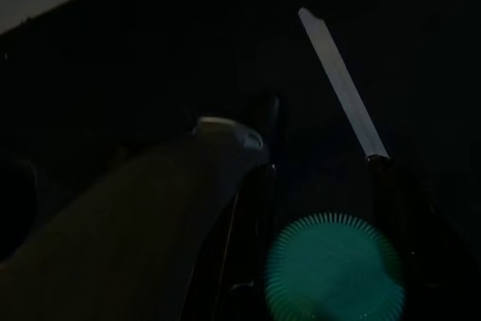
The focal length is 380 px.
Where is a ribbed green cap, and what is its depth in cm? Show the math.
Pixel: (332, 271)
Opposite edges: (265, 275), (402, 275)
Size in pixels = 402 - 265 = 137 px
Real size ≈ 2.6 cm
Distance = focal length * real size / size in pixels = 380 * 2.6 / 137 = 7.2 cm
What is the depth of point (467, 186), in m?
0.590
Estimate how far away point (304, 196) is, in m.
0.608
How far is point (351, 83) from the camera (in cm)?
59.9
